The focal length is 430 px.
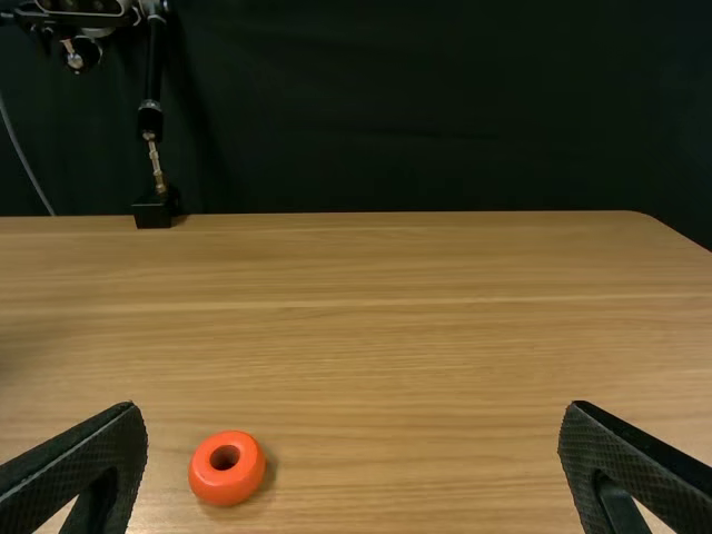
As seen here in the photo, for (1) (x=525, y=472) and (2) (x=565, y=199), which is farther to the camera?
(2) (x=565, y=199)

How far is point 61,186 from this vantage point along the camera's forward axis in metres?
0.71

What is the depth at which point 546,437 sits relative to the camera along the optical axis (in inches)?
11.25

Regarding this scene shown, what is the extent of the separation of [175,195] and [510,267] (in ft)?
1.53

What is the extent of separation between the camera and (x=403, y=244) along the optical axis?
53.7cm

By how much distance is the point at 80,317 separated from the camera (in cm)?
40.3

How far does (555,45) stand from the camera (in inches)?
23.58

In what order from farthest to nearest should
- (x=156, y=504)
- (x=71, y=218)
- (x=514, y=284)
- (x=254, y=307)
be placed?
(x=71, y=218), (x=514, y=284), (x=254, y=307), (x=156, y=504)

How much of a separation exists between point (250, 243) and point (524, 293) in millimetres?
322

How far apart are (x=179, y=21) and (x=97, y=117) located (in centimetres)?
19.6

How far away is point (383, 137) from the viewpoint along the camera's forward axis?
26.07 inches

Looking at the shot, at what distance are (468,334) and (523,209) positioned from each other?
401 mm

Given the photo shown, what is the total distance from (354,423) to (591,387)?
18.3 centimetres

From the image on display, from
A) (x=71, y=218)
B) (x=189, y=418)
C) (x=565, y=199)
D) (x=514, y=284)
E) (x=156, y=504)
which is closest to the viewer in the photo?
(x=156, y=504)

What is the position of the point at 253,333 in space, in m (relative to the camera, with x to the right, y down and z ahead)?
(-0.085, 0.057, 0.384)

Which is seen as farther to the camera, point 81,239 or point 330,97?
point 330,97

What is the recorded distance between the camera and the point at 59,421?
297 mm

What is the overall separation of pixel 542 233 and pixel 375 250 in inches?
9.06

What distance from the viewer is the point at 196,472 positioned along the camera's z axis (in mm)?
242

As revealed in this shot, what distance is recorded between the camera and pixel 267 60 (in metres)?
0.62

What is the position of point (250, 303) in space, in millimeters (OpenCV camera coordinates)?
(-96, 34, 425)

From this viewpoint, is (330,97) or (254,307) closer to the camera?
(254,307)

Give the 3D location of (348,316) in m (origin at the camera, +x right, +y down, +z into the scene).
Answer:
(0.000, 0.044, 0.405)
